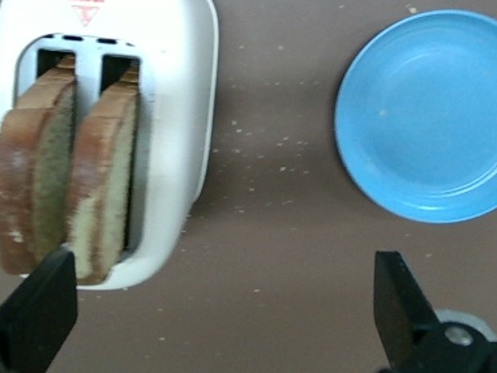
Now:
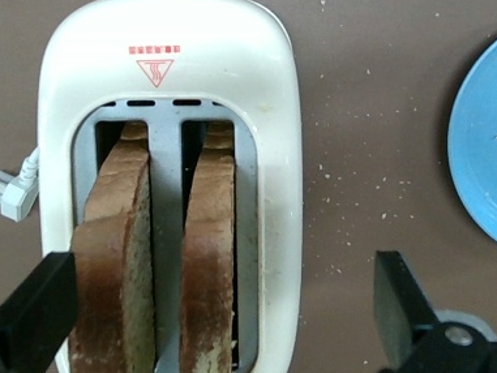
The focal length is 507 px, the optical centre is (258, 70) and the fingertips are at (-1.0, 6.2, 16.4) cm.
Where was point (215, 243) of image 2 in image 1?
[103, 130]
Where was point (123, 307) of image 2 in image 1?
[34, 166]
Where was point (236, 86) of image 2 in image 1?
[145, 32]
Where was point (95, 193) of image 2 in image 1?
[27, 93]
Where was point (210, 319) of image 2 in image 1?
[90, 177]
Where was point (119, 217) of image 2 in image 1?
[41, 108]
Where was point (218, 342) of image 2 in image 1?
[95, 193]
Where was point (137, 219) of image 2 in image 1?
[57, 118]
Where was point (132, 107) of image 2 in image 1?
[65, 40]
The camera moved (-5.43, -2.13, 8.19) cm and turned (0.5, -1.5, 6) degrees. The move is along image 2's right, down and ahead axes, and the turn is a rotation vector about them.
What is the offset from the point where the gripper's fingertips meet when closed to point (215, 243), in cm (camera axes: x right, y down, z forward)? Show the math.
Same point in image 1: (103, 130)
Lens distortion: small
Without the rotation = (103, 130) rotated by (-0.5, 1.5, -6) degrees = (124, 149)
Shift in y = 149 - 243 = -94 px
Pixels from centre = 149 - 70 = 79 px
Depth = (focal length * move down - pixels from centre * move ahead) / shift = (507 * (-2.13) - 79 * 8.19) / (-94) = (-1079.91 - 647.01) / (-94) = -1726.92 / (-94) = 18.4 cm
Right of the camera = (x - centre x) * depth / focal length = (215 - 258) * 18.4 / 507 = -1.6 cm
Down from the camera = (y - centre y) * depth / focal length = (243 - 70) * 18.4 / 507 = 6.3 cm
From the fingertips = (right, down, depth) - fingertips = (-1.6, 6.3, 18.4) - (-1.0, 6.2, 16.4) = (-0.6, 0.1, 2.0) cm
Between the fingers? no
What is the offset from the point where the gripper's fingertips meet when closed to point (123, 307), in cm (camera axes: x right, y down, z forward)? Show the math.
Same point in image 1: (34, 166)
Lens distortion: small
Without the rotation = (34, 166) rotated by (-0.5, 1.5, -6) degrees = (61, 192)
Shift in y = 192 - 307 = -115 px
Pixels from centre = 192 - 70 = 122 px
Depth = (focal length * move down - pixels from centre * move ahead) / shift = (507 * (-2.13) - 122 * 8.19) / (-115) = (-1079.91 - 999.18) / (-115) = -2079.09 / (-115) = 18.1 cm
Right of the camera = (x - centre x) * depth / focal length = (123 - 258) * 18.1 / 507 = -4.8 cm
Down from the camera = (y - centre y) * depth / focal length = (307 - 70) * 18.1 / 507 = 8.5 cm
From the fingertips = (right, down, depth) - fingertips = (-4.8, 8.5, 18.1) - (-1.0, 6.2, 16.4) = (-3.8, 2.3, 1.7) cm
Between the fingers? no
